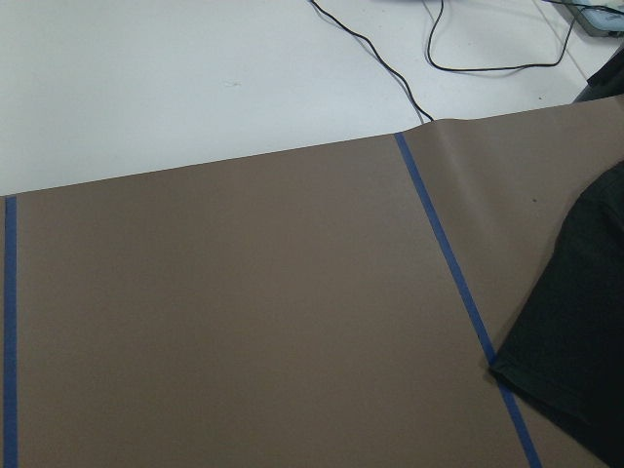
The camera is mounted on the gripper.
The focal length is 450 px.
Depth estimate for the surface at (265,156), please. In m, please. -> 0.481 metres
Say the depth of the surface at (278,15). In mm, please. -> 724 millimetres
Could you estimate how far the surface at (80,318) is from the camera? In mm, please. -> 391 millimetres
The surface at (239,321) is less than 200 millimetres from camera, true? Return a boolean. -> false
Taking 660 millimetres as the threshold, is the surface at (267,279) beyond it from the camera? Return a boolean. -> false
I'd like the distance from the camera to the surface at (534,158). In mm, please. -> 516 millimetres
